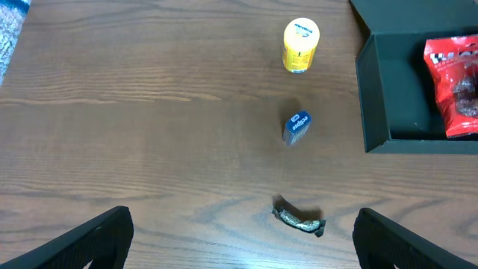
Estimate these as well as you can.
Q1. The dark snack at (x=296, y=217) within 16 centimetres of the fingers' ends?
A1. no

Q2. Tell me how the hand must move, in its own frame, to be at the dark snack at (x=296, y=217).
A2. 8.4 centimetres right, 20.2 centimetres down, 20.3 centimetres forward

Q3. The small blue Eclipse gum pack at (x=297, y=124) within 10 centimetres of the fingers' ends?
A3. no

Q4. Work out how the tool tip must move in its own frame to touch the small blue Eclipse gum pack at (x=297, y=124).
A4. 8.4 centimetres right, 7.2 centimetres down, 25.8 centimetres forward

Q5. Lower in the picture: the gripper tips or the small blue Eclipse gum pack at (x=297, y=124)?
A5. the gripper tips

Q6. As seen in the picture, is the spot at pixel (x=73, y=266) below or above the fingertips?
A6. below

